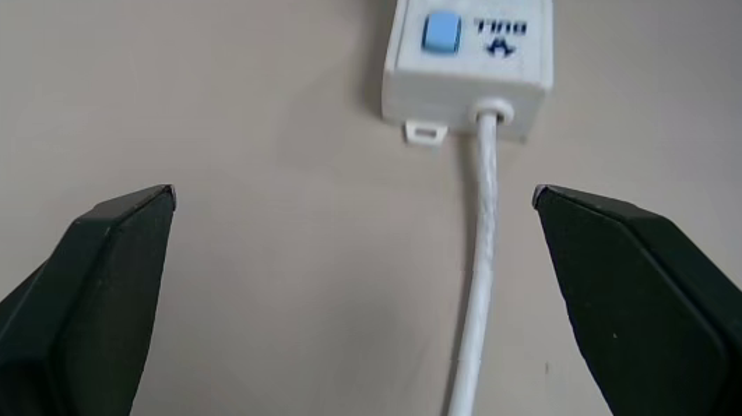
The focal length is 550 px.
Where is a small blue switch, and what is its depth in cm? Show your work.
Location: (443, 34)
Edge pixels: (422, 32), (460, 32)
Apparent span = 460 − 422 = 38 px
Physical span ≈ 1.3 cm
Depth = focal length × physical span ÷ apparent span = 550 × 1.3 ÷ 38 = 18.8 cm
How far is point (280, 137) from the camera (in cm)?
22.6
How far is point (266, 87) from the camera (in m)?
0.240
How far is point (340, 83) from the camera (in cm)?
23.8
